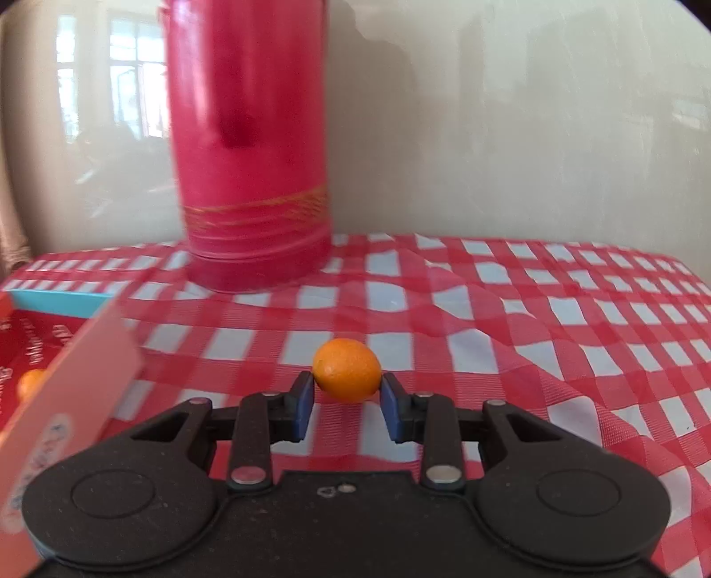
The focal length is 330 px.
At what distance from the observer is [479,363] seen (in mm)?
199

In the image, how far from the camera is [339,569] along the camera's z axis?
3.5 cm

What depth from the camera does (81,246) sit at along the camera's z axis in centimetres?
44.5

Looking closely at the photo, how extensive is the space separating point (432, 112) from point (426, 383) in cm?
30.4

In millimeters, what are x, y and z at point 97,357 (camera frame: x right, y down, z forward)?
(-146, 33, 151)

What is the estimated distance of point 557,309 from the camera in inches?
9.65

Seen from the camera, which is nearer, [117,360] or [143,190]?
[117,360]

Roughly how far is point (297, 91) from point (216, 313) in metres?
0.189

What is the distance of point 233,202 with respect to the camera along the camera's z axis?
247mm

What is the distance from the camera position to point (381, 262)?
31.5cm

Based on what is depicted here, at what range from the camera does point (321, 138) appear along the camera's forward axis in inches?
10.55

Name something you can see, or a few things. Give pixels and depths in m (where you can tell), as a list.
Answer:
- red checked tablecloth (533,338): 0.214 m
- small orange fruit (347,376): 0.127 m
- tall pink thermos (253,169): 0.235 m
- red cardboard box (40,356)

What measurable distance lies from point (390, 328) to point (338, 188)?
0.220 metres

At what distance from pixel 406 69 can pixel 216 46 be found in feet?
0.734

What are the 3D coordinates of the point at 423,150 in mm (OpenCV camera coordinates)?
(89, -177, 352)

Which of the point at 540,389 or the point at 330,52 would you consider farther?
the point at 330,52

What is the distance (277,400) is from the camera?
98 mm
